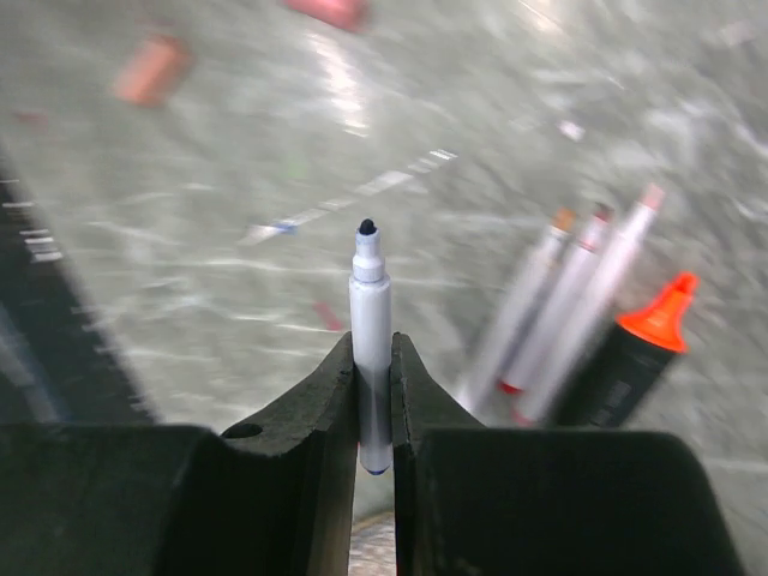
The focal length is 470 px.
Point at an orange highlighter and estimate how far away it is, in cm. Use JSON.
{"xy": [643, 342], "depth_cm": 17.8}
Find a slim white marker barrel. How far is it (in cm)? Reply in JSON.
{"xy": [369, 281], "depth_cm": 9.8}
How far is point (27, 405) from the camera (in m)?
0.29
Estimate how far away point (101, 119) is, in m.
0.21
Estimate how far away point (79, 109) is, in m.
0.21
